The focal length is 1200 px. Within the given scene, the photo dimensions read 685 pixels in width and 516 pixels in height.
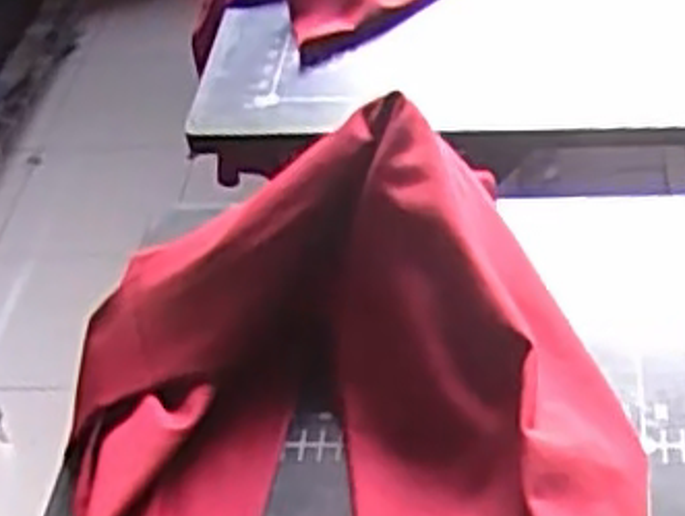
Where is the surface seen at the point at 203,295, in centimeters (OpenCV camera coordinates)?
(-7.5, 2.0, 66.4)

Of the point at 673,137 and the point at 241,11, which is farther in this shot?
the point at 241,11

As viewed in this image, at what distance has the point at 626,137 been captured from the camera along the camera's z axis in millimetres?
832

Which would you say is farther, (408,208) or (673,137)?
(673,137)

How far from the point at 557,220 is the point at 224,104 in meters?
0.29

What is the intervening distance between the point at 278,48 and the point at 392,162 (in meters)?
0.30

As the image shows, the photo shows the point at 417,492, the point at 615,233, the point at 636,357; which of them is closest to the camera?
the point at 417,492

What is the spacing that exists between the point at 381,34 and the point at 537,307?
315 mm

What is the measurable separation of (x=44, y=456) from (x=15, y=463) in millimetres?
44

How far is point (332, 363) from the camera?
2.149ft

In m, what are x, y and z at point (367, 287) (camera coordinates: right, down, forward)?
(0.014, 0.016, 0.651)

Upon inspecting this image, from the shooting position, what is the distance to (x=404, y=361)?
640 millimetres

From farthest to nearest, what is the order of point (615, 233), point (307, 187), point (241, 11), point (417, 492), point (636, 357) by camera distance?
1. point (241, 11)
2. point (636, 357)
3. point (615, 233)
4. point (307, 187)
5. point (417, 492)

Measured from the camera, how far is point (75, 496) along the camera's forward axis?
631mm

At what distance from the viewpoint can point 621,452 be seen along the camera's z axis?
1.958 ft

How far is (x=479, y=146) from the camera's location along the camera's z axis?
0.85 meters

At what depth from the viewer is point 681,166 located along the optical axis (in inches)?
33.67

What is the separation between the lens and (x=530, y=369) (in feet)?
2.01

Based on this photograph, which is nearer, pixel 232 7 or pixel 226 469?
pixel 226 469

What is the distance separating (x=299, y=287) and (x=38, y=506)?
135.3 cm

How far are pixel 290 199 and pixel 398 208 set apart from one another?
6.1cm

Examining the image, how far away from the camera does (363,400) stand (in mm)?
644

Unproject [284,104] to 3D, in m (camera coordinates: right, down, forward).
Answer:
(-0.041, -0.111, 0.884)
